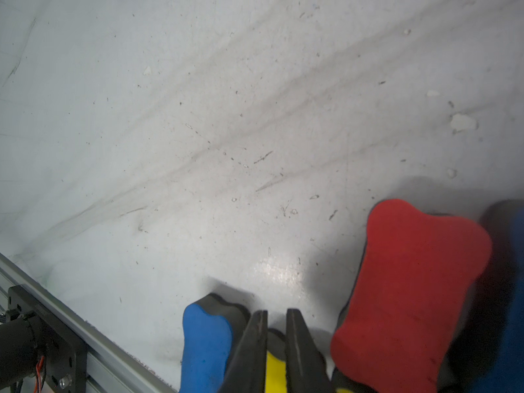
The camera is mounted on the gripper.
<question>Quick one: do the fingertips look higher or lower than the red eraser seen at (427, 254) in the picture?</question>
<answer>lower</answer>
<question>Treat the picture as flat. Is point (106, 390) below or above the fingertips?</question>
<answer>below</answer>
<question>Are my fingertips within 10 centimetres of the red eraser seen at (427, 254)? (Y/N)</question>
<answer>Y</answer>
